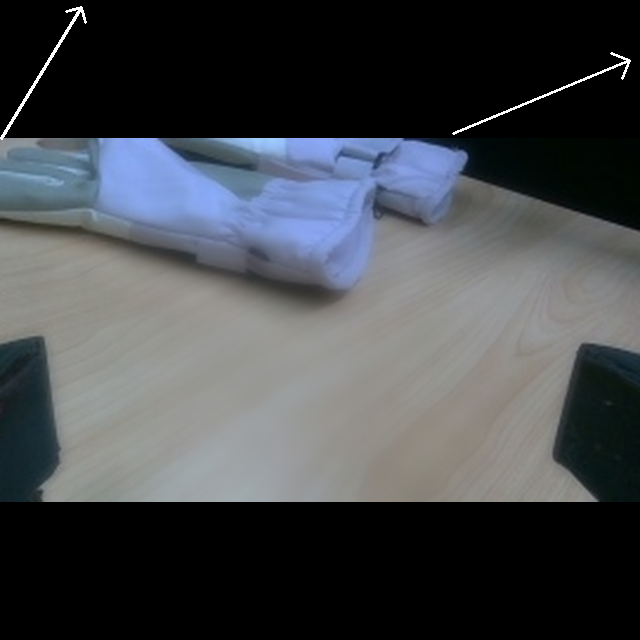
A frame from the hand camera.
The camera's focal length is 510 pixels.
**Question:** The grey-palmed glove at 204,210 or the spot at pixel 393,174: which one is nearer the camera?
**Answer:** The grey-palmed glove at 204,210.

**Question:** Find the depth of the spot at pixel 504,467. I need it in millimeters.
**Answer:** ~185 mm.

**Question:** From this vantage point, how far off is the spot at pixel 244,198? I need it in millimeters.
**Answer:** ~281 mm.

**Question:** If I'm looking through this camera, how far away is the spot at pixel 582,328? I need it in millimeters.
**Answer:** ~279 mm.

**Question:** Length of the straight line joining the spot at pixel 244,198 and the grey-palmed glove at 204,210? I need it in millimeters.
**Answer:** ~30 mm.

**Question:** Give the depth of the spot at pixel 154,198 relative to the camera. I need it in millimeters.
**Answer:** ~264 mm.

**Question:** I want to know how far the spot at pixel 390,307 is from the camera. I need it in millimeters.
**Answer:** ~268 mm.

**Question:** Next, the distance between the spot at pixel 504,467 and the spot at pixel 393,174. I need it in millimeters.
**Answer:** ~235 mm.

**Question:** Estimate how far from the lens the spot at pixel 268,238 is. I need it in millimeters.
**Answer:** ~244 mm.

